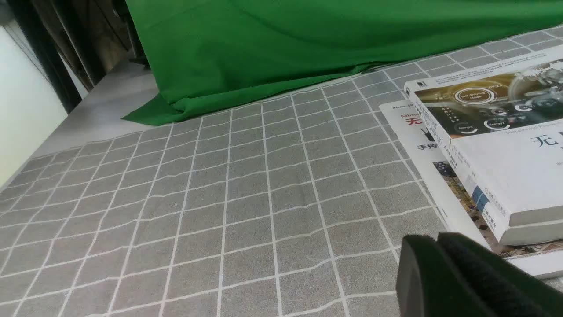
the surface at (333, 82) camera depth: 60.9 cm.
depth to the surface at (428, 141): 41.7 cm.
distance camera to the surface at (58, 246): 43.4 cm.
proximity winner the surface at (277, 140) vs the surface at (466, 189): The surface at (466, 189).
